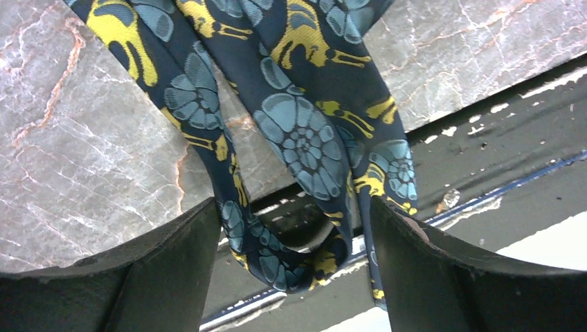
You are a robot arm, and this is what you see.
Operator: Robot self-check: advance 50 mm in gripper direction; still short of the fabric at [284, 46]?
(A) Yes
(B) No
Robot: B
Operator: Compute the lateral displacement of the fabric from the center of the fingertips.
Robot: 4 mm to the left
